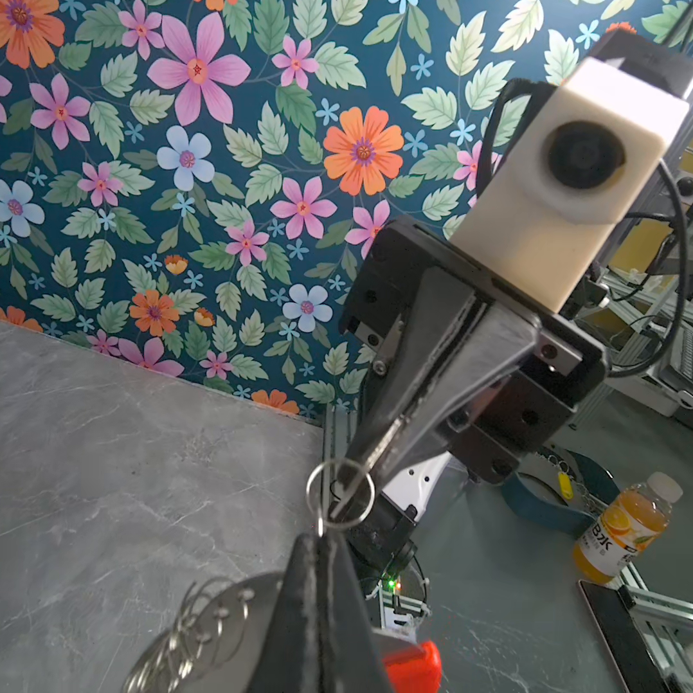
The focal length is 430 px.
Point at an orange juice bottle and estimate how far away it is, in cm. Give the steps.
Pixel: (632, 522)
Edge pixels: (582, 571), (673, 480)
Size in pixels = √((673 - 582)² + (571 - 480)²) = 129 px
True size ≈ 20.0 cm
Distance from the camera = focal length × true size / size in pixels = 430 × 20.0 / 129 = 66.7 cm
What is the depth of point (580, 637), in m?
0.61
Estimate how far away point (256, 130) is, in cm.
64.3
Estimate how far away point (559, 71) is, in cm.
58.8
